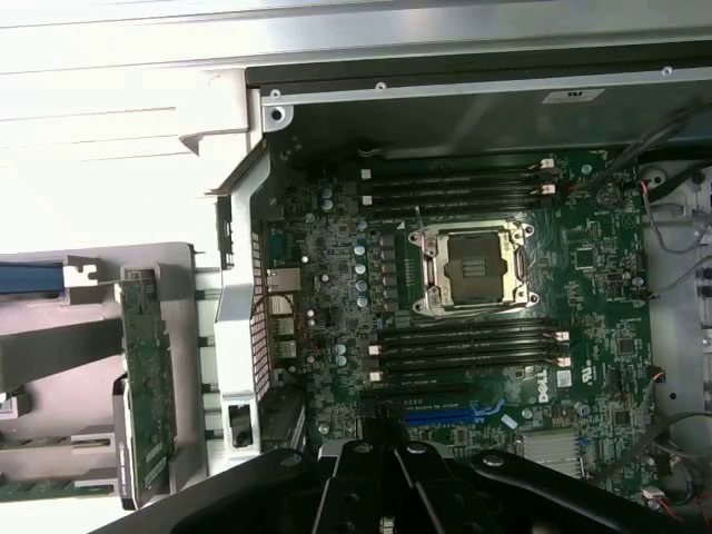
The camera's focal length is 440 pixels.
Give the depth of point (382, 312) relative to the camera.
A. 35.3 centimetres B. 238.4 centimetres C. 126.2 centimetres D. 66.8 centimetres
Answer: A.
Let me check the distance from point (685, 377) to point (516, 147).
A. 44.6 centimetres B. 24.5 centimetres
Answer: B.
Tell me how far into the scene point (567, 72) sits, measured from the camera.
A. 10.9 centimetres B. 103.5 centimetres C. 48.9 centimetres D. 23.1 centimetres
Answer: D.
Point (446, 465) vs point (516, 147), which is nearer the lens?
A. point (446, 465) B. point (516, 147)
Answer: A.
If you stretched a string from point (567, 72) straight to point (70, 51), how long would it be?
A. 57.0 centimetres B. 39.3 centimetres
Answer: B.
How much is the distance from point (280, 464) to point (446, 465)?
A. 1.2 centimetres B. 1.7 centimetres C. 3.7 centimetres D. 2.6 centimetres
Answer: C.
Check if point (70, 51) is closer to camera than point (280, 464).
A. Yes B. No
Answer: B.
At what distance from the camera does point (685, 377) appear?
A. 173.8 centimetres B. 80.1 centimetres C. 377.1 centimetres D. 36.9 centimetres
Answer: D.
